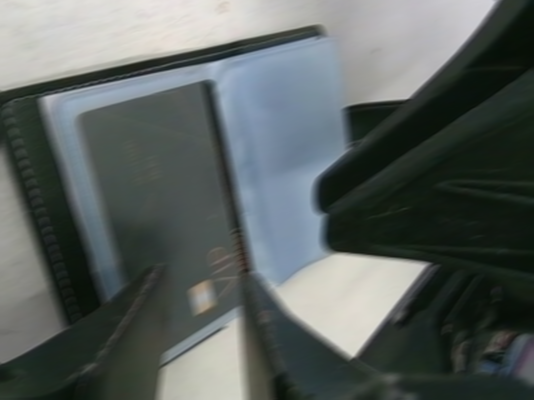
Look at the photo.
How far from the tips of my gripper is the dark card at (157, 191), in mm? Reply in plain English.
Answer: The distance from the fingertips to the dark card at (157, 191) is 38 mm.
